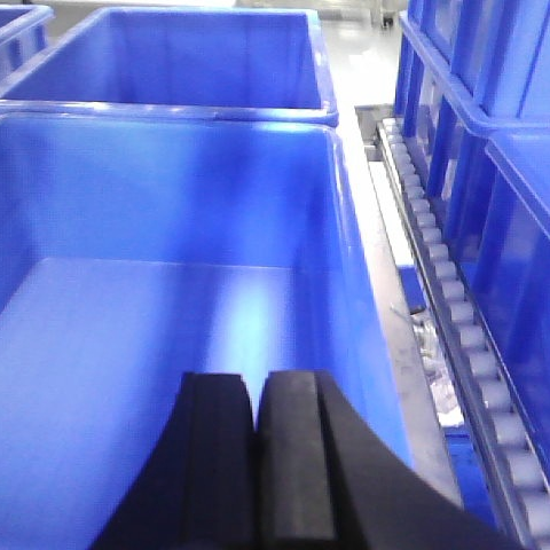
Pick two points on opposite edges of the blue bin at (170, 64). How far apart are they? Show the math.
Real span ~ 33.3 cm
Endpoints: (32, 61), (328, 68)
Span in the image = sqrt((328 - 32)**2 + (68 - 61)**2) = 296 px
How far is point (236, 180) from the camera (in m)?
0.533
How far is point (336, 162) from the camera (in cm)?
46.4
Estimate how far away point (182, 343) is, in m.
0.492
